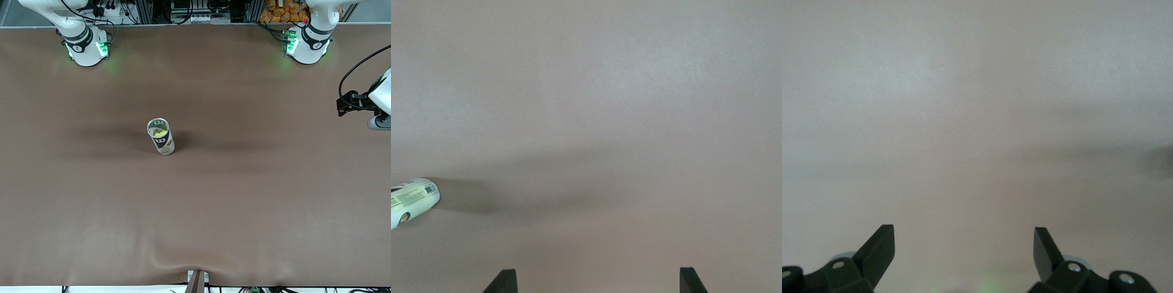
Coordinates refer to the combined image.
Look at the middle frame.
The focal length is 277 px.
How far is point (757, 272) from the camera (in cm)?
68.5
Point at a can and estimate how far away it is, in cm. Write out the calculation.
Pixel: (412, 200)
Opposite edges: (400, 184), (417, 216)
Span in pixels = √((417 − 400)² + (216 − 184)²) = 36 px
True span ≈ 7.1 cm
Distance from the camera = focal length × true span / span in pixels = 277 × 7.1 / 36 = 54.6 cm
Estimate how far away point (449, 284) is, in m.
0.677
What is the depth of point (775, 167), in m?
0.621
